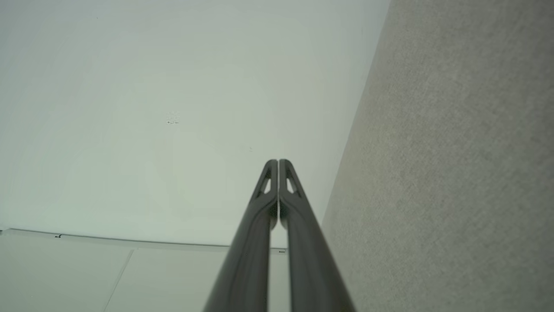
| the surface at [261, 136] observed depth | 70 cm |
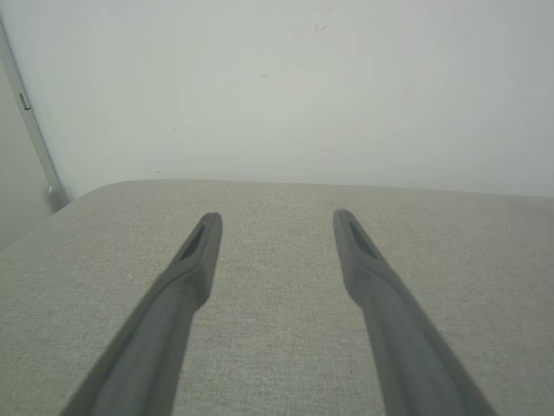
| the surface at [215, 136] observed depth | 68 cm |
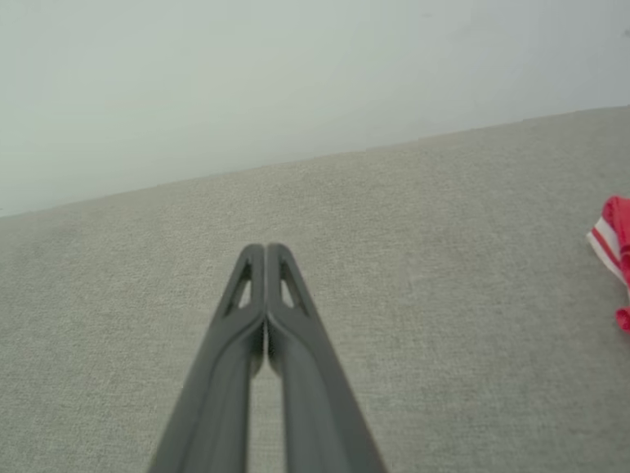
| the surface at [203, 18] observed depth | 55 cm |
